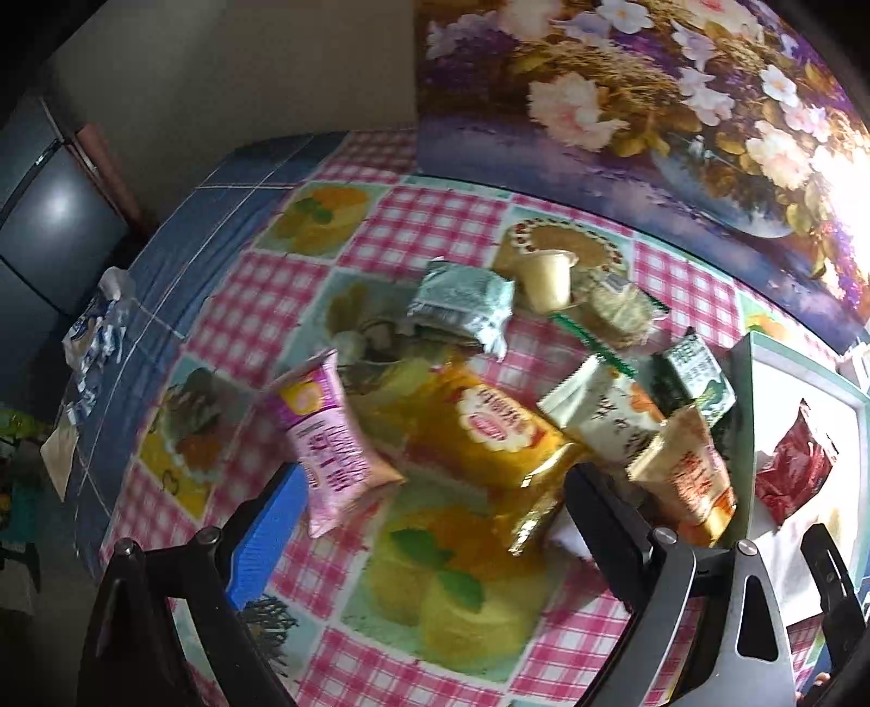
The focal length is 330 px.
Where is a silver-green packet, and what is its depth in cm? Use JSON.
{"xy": [461, 303], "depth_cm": 20.9}
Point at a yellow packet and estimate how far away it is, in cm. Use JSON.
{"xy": [489, 430], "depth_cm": 16.0}
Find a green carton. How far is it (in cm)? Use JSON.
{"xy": [696, 371], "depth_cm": 17.4}
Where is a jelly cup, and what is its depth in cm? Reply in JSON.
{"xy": [545, 271], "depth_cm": 20.6}
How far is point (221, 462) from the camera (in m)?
0.212
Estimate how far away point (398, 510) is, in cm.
18.9
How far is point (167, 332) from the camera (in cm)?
27.7
